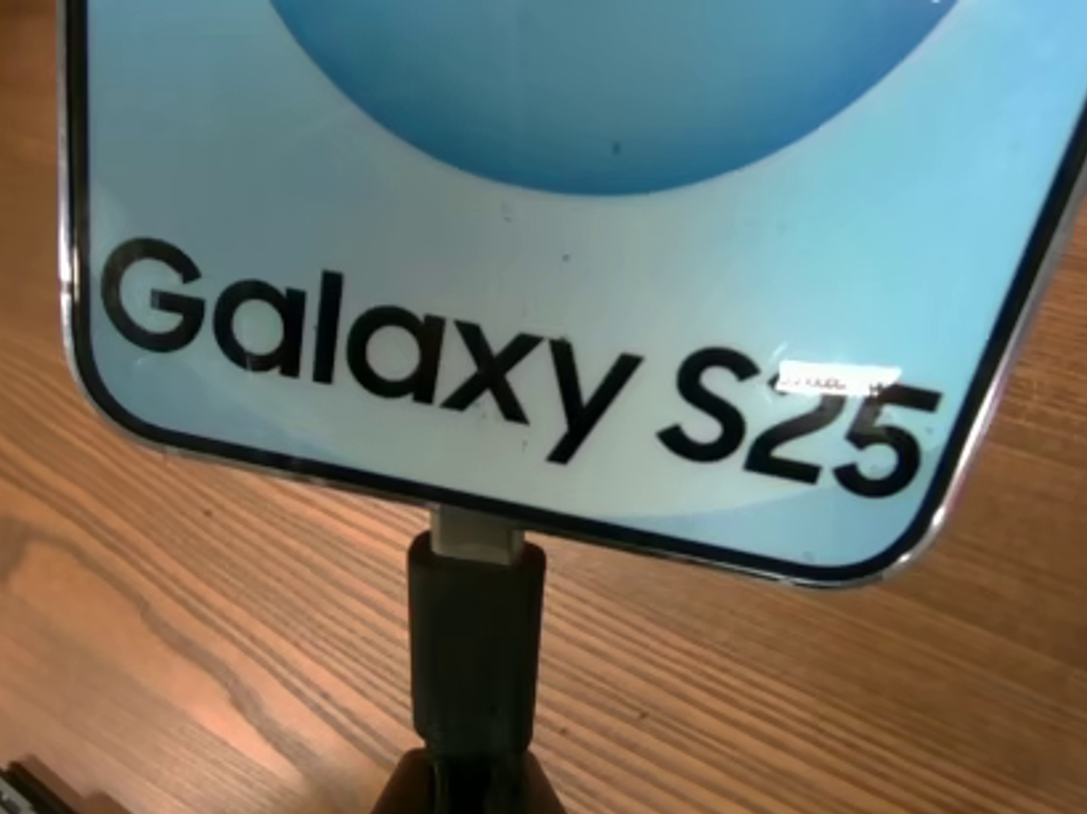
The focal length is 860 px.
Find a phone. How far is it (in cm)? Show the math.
Location: (576, 266)
Endpoints: (64, 292), (1040, 292)
Span in the image = 1040 - 64 = 976 px
True span ≈ 7.1 cm
Distance = focal length · true span / span in the image = 860 · 7.1 / 976 = 6.3 cm
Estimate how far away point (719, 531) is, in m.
0.065
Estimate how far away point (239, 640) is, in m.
0.449
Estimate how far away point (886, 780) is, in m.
0.306
